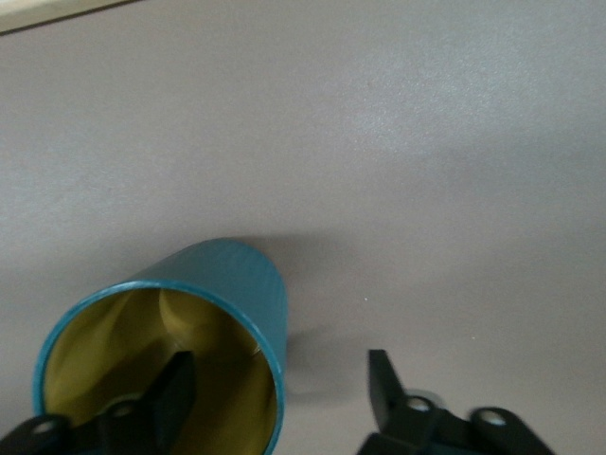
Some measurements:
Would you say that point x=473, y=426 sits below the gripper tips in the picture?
yes
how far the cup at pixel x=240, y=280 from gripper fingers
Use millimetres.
49 millimetres
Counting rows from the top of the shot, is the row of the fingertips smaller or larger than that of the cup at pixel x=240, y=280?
larger
